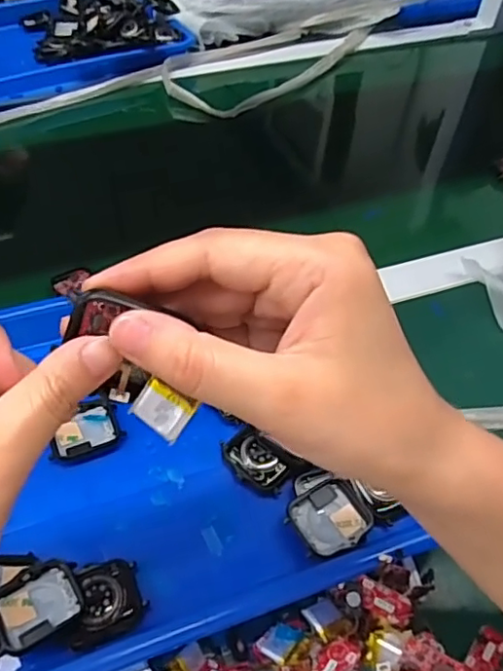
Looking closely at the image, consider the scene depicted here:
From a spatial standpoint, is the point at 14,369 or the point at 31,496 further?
the point at 31,496

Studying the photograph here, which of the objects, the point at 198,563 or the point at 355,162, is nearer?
the point at 198,563

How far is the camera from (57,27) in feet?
2.54

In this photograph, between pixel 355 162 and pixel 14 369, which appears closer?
pixel 14 369

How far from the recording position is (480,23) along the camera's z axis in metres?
0.85

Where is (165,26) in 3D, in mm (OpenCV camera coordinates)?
(-112, -403, 761)

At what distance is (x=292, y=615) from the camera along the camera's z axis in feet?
1.06

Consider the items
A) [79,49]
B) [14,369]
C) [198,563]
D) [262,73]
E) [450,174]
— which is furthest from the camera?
[450,174]

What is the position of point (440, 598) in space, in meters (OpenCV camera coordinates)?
(0.105, 0.147, 0.338)

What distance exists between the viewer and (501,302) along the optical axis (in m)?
0.48

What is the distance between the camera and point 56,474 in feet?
1.15

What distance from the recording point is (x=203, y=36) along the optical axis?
0.77 metres

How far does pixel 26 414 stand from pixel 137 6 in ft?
2.51

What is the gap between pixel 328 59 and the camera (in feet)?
2.47

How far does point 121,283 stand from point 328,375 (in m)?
0.07

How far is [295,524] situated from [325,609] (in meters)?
0.04

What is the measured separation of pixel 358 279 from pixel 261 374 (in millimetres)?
41

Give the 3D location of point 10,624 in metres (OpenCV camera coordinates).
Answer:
(-0.120, 0.143, 0.288)

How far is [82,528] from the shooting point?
0.34 metres

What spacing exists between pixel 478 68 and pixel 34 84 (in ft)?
2.08

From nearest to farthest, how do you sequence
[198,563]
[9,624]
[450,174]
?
[9,624] < [198,563] < [450,174]

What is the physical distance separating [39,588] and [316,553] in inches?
5.79

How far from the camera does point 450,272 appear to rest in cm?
50.4
